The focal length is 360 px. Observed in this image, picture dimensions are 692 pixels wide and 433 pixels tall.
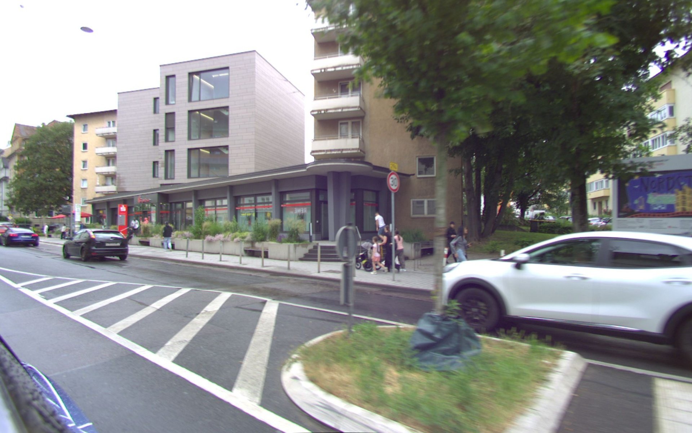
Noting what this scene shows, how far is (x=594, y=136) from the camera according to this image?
9.02 m

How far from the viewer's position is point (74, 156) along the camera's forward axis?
60020 mm

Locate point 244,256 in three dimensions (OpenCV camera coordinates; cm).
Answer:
(-499, 204, 1863)

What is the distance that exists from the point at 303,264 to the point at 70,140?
208 ft

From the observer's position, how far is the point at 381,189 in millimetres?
22819

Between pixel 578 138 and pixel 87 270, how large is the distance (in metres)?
16.0

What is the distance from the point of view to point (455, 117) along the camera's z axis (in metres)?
3.54

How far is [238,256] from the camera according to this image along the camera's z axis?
61.9 ft

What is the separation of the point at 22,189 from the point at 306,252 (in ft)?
196

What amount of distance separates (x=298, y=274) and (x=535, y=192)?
117ft

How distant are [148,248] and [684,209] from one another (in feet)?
94.2

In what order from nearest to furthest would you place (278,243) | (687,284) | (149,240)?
(687,284), (278,243), (149,240)

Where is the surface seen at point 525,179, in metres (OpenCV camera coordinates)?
(16.10, -2.99, 31.29)

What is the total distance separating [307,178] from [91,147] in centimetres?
4892

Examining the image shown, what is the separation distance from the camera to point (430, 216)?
23.2 m

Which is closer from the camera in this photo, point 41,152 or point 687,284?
point 687,284

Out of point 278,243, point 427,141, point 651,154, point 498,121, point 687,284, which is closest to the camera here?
point 498,121

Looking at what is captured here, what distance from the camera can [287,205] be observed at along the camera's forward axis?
23.6 meters

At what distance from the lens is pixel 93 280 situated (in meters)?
10.4

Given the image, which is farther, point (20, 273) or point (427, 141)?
point (427, 141)

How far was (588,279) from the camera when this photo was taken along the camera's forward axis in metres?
4.51

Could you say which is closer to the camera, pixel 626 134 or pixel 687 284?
pixel 687 284

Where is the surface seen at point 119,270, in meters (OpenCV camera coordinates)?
(-8.16, 1.97, 13.30)
